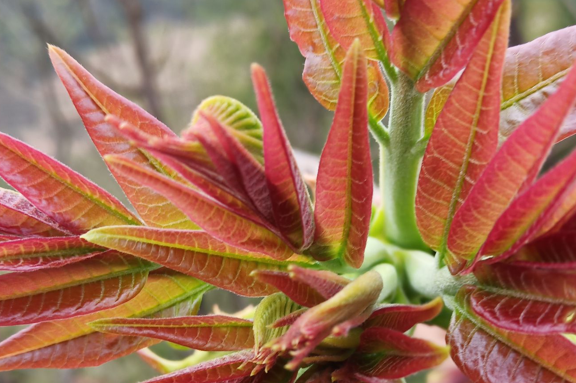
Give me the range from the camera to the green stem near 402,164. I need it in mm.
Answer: The depth is 173mm.
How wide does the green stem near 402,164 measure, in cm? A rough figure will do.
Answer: Close to 1cm.
